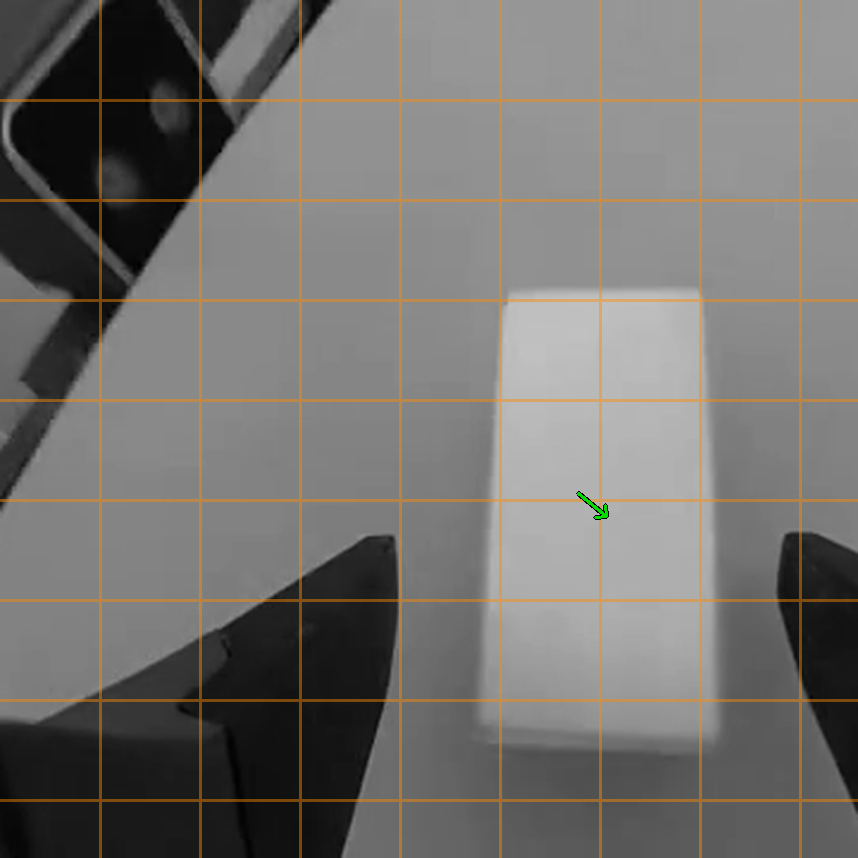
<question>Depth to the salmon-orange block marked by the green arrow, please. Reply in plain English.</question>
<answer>Estimated at 4.1 in.</answer>
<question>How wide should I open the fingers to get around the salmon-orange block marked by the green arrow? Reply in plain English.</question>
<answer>Something like 1.2 in.</answer>
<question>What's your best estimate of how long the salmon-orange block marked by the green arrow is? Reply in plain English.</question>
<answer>About 2.6 in.</answer>
